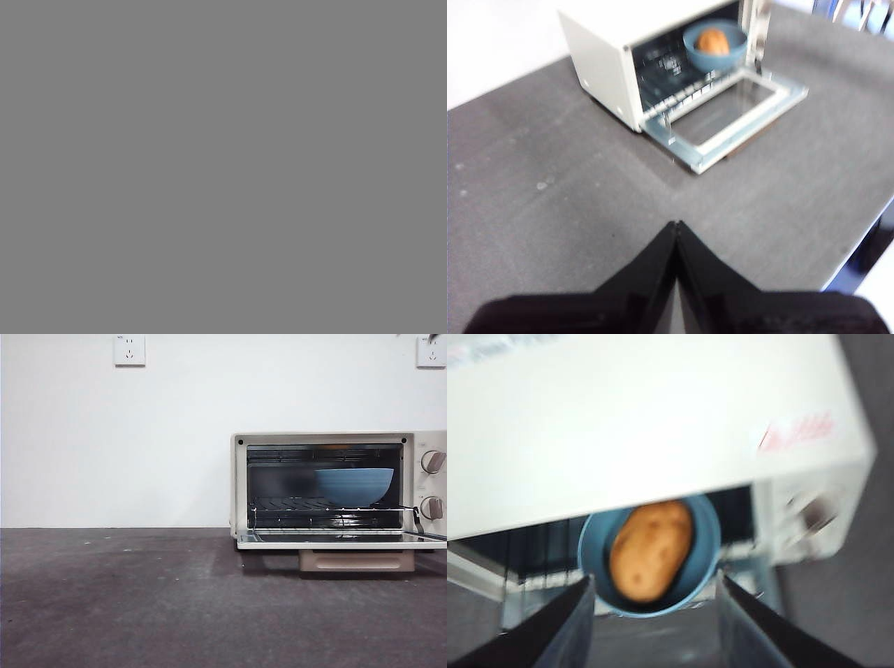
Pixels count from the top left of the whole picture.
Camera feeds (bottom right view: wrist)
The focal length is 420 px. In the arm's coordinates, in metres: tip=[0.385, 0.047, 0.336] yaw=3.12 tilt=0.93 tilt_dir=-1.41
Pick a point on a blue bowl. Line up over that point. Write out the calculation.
Blue bowl: pixel (703, 533)
Where the gripper would land: (707, 659)
Error right in the picture: about -0.007 m
Error up in the picture: about 0.117 m
Picture right, in the arm's axes = (cos(yaw), sin(yaw)) = (cos(3.12), sin(3.12)) = (-1.000, 0.022)
Picture up, in the arm's axes = (-sin(yaw), cos(yaw)) = (-0.022, -1.000)
Move = error right * picture right + error up * picture up = -0.007 * (-1.000, 0.022) + 0.117 * (-0.022, -1.000) = (0.004, -0.117) m
New position = tip + move = (0.385, 0.047) + (0.004, -0.117) = (0.389, -0.070) m
Length of the move = sqrt(0.004^2 + (-0.117)^2) = 0.117 m
Already lined up (within 0.02 m)? 0.117 >= 0.02, so no
